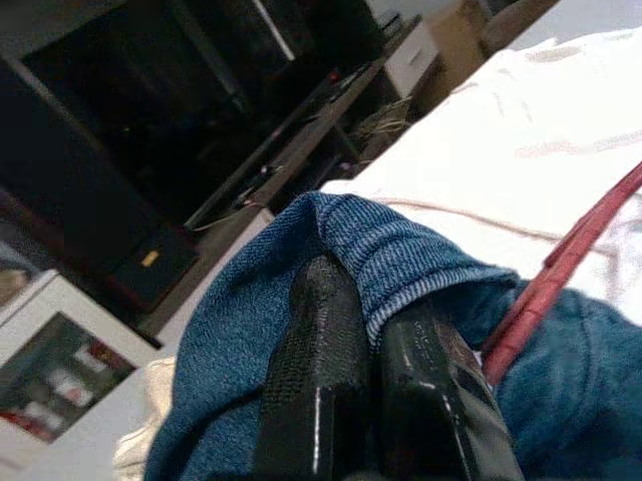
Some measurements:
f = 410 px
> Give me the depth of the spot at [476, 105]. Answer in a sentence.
Seen from the camera, the spot at [476, 105] lies at a depth of 661 mm.
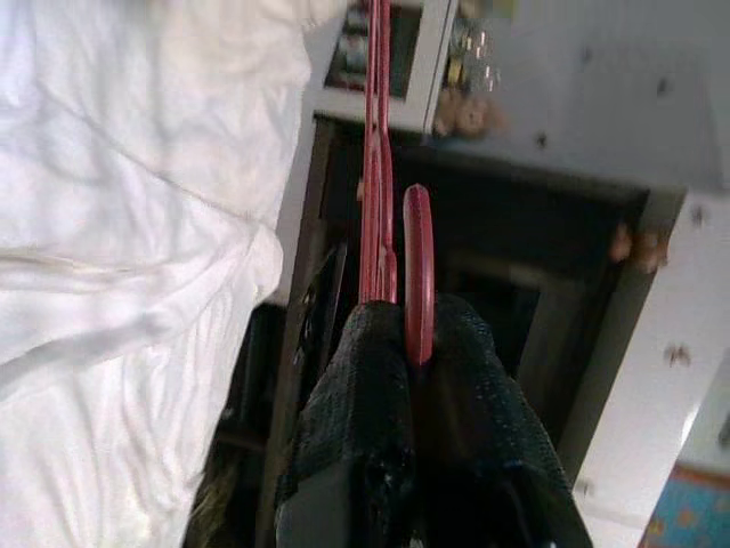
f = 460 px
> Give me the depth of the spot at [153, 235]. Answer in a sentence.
Seen from the camera, the spot at [153, 235] lies at a depth of 341 mm.
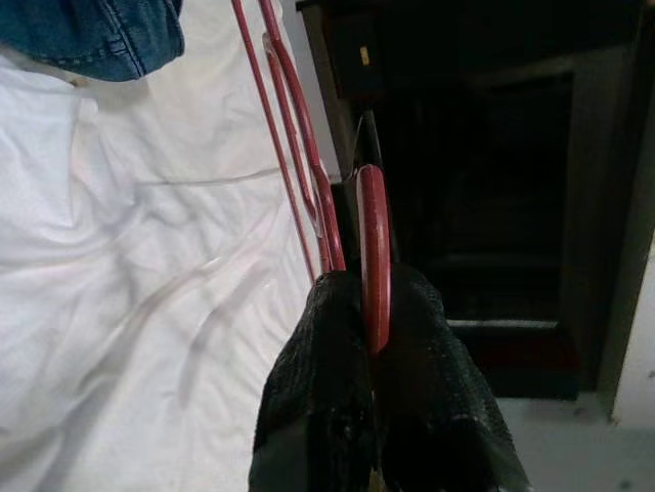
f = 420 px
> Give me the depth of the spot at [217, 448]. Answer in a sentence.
Seen from the camera, the spot at [217, 448] lies at a depth of 422 mm.
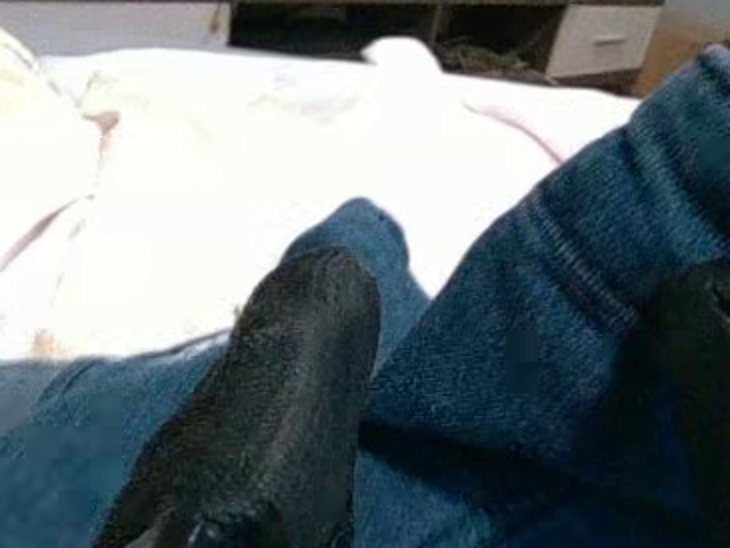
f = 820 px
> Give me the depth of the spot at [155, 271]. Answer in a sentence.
Seen from the camera, the spot at [155, 271] lies at a depth of 326 mm.
